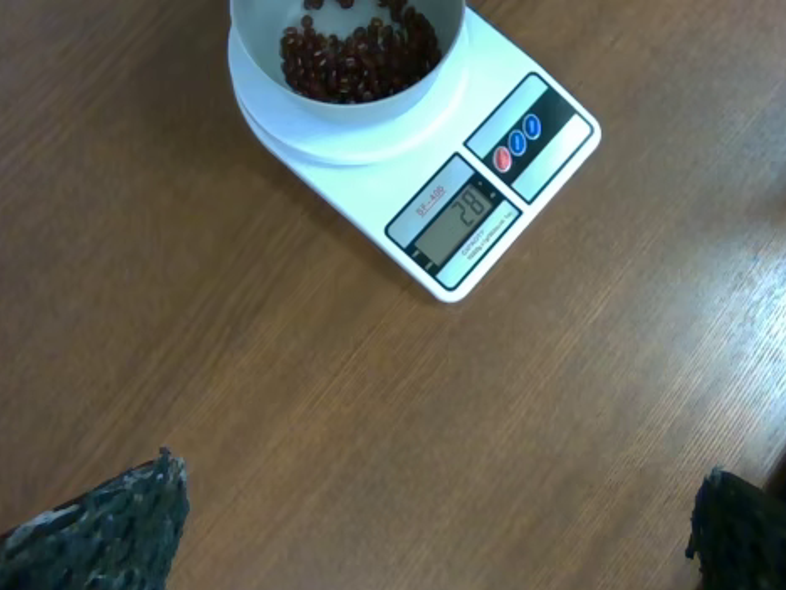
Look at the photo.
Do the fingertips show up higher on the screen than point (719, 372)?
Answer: no
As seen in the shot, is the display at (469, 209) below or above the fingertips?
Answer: above
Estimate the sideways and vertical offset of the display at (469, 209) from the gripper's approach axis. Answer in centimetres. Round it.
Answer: right by 1, down by 2
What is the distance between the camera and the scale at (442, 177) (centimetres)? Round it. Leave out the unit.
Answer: 33
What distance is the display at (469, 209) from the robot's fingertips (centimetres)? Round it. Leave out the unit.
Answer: 25
